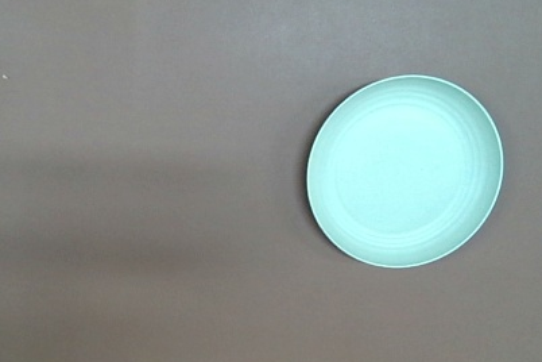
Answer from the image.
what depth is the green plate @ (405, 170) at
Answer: I'd say 617 millimetres.
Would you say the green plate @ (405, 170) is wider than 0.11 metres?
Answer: Yes
